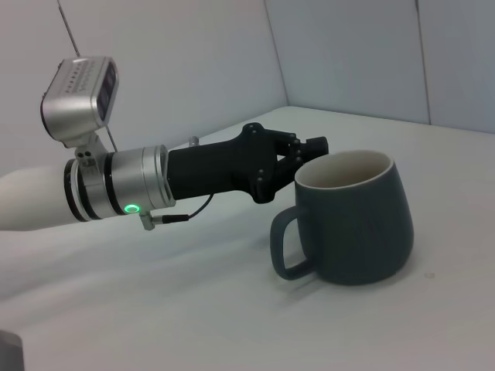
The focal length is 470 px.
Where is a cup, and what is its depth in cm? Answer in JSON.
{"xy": [351, 212], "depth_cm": 35.2}
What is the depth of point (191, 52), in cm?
89.8
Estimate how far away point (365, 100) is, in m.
0.78
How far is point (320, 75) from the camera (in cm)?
86.0
